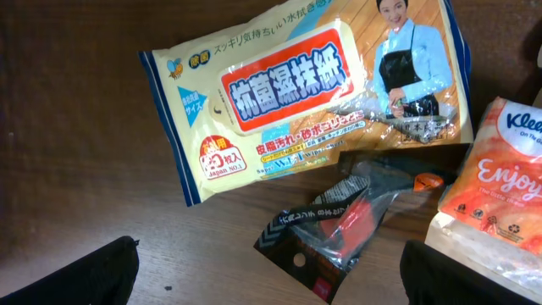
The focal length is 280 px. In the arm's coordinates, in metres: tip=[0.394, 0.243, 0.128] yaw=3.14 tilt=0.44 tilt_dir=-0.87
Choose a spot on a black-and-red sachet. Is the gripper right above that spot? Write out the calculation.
Black-and-red sachet: pixel (347, 224)
Spot straight below the gripper: (317, 179)
Error right in the picture ≈ 0.025 m
Error up in the picture ≈ -0.021 m
Picture right, in the arm's axes = (cos(yaw), sin(yaw)) = (cos(3.14), sin(3.14)) = (-1.000, 0.002)
Picture up, in the arm's axes = (-sin(yaw), cos(yaw)) = (-0.002, -1.000)
Move = error right × picture right + error up × picture up = 0.025 × (-1.000, 0.002) + (-0.021) × (-0.002, -1.000) = (-0.025, 0.021) m
Goal = tip + move = (0.394, 0.243) + (-0.025, 0.021) = (0.369, 0.264) m
Distance to move = √((-0.025)² + 0.021²) = 0.033 m
Lined up (within 0.02 m)? 0.033 ≥ 0.02, so no
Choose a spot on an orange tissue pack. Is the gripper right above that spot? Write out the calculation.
Orange tissue pack: pixel (500, 177)
Spot straight below the gripper: (317, 179)
Error right in the picture ≈ 0.104 m
Error up in the picture ≈ 0.016 m
Picture right, in the arm's axes = (cos(yaw), sin(yaw)) = (cos(3.14), sin(3.14)) = (-1.000, 0.002)
Picture up, in the arm's axes = (-sin(yaw), cos(yaw)) = (-0.002, -1.000)
Move = error right × picture right + error up × picture up = 0.104 × (-1.000, 0.002) + 0.016 × (-0.002, -1.000) = (-0.104, -0.016) m
Goal = tip + move = (0.394, 0.243) + (-0.104, -0.016) = (0.290, 0.227) m
Distance to move = √((-0.104)² + (-0.016)²) = 0.105 m
Lined up (within 0.02 m)? 0.105 ≥ 0.02, so no
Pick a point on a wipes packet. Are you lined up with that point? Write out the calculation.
Wipes packet: pixel (313, 101)
Spot straight below the gripper: (317, 179)
Error right in the picture ≈ 0.000 m
Error up in the picture ≈ 0.060 m
Picture right, in the arm's axes = (cos(yaw), sin(yaw)) = (cos(3.14), sin(3.14)) = (-1.000, 0.002)
Picture up, in the arm's axes = (-sin(yaw), cos(yaw)) = (-0.002, -1.000)
Move = error right × picture right + error up × picture up = 0.000 × (-1.000, 0.002) + 0.060 × (-0.002, -1.000) = (0.000, -0.060) m
Goal = tip + move = (0.394, 0.243) + (0.000, -0.060) = (0.394, 0.183) m
Distance to move = √(0.000² + (-0.060)²) = 0.060 m
Lined up (within 0.02 m)? 0.060 ≥ 0.02, so no
